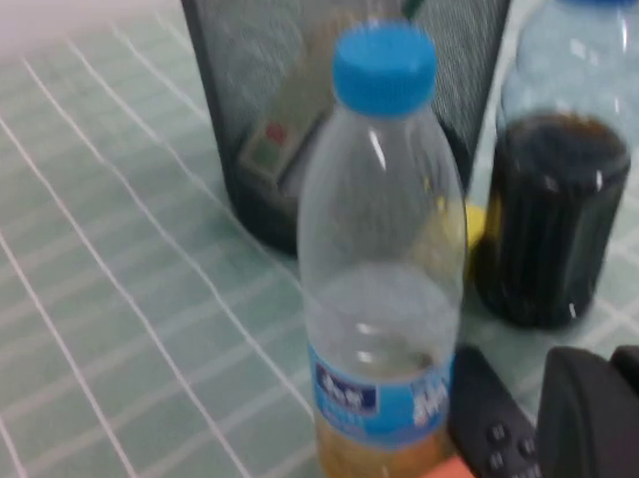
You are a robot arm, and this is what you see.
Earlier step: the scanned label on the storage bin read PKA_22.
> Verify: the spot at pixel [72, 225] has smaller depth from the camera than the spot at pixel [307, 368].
No
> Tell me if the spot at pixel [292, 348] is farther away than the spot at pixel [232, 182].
No
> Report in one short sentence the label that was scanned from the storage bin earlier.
The storage bin's scanned label was PKA_22.
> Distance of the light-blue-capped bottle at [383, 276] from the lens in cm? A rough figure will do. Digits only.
24
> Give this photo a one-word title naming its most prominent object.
Bottle
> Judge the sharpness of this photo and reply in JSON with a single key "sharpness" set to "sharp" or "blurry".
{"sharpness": "blurry"}
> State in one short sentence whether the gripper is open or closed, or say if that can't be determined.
It can't be determined for sure, because only a dark part at the right edge of the photo is in view.
